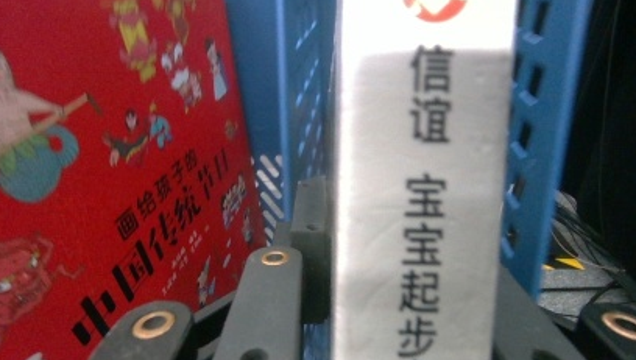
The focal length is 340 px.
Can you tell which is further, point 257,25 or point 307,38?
point 257,25

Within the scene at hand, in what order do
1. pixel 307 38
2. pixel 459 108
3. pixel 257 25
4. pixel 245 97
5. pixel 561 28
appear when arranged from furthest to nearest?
1. pixel 245 97
2. pixel 257 25
3. pixel 307 38
4. pixel 561 28
5. pixel 459 108

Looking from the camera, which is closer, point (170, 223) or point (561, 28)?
point (561, 28)

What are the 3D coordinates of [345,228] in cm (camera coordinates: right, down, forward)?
(0.4, 0.6, 4.3)

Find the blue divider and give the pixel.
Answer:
(303, 88)

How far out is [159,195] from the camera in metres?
0.134

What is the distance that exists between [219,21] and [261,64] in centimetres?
3.3

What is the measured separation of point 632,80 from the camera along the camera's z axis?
87.8 cm

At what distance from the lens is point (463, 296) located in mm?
44

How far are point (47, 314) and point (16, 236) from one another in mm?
23

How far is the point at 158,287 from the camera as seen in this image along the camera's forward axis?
0.134 metres

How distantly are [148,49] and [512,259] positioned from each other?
15.0cm

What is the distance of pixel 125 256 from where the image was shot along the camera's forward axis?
11.6 cm

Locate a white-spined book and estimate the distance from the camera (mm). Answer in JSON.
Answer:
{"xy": [423, 187], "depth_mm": 42}

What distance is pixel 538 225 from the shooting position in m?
0.111

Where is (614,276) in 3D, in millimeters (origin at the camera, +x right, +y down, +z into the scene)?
(982, 320, 1102)

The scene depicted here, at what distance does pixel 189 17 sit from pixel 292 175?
4.12 inches

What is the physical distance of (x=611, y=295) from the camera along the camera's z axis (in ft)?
3.447

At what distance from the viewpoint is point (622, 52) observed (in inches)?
34.57
